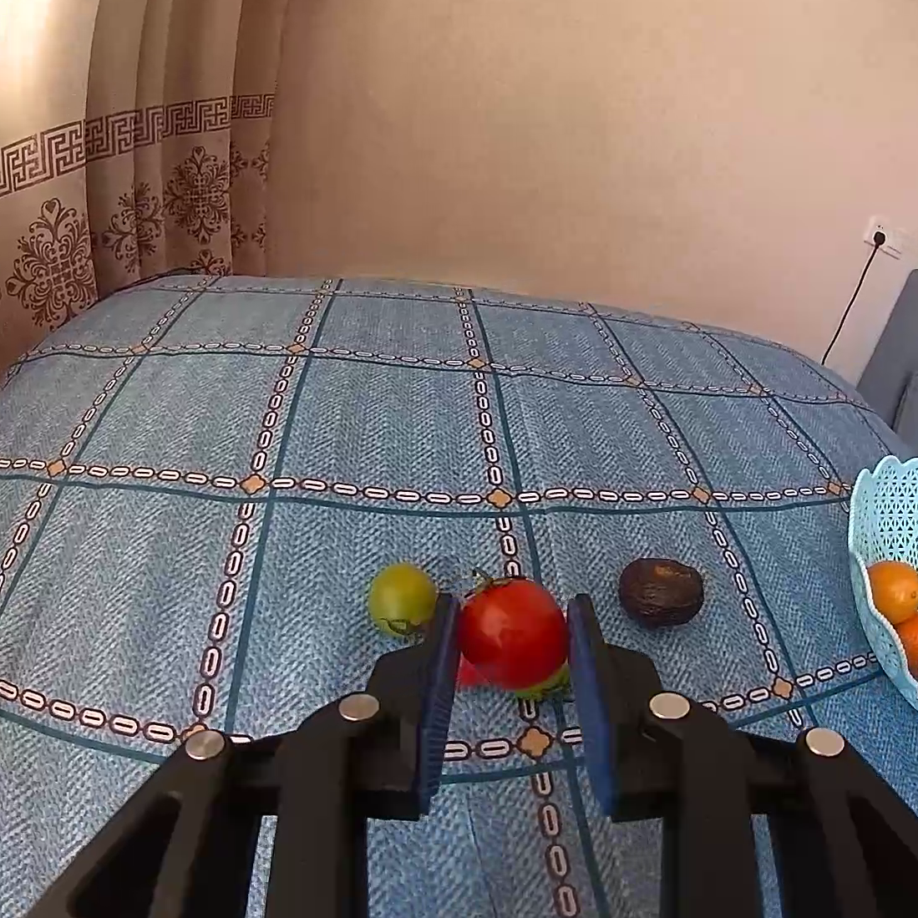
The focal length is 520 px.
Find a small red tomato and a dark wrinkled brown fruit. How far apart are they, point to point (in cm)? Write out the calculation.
Small red tomato: pixel (513, 626), depth ≈ 11.4 cm
Dark wrinkled brown fruit: pixel (661, 592), depth ≈ 21.6 cm
Gap across the image ≈ 6.8 cm
Depth gap = 21.6 - 11.4 = 10.2 cm
Total distance = √(gap across the image² + depth gap²) = √(6.8² + 10.2²) = 12.3 cm
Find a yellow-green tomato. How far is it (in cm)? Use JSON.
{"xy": [401, 600], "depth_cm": 19.1}
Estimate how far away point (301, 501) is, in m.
0.235
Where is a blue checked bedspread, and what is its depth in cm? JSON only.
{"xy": [160, 532], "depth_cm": 20.1}
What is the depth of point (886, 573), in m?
0.217
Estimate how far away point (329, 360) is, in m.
0.324
